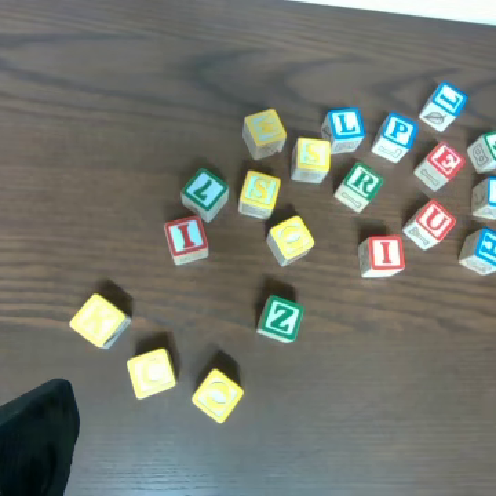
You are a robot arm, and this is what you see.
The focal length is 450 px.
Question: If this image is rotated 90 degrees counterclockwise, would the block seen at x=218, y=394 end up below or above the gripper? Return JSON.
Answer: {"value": "below"}

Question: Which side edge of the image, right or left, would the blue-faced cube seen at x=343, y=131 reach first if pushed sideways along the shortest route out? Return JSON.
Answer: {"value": "right"}

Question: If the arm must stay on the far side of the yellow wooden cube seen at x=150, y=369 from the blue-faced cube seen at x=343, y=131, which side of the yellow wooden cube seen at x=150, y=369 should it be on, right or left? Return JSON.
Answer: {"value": "left"}

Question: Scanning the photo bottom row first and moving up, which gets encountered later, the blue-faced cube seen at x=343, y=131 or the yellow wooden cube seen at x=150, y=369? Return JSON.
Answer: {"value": "the blue-faced cube"}

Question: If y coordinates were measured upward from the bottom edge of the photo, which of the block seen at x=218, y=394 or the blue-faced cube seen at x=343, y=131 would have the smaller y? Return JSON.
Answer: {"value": "the block"}

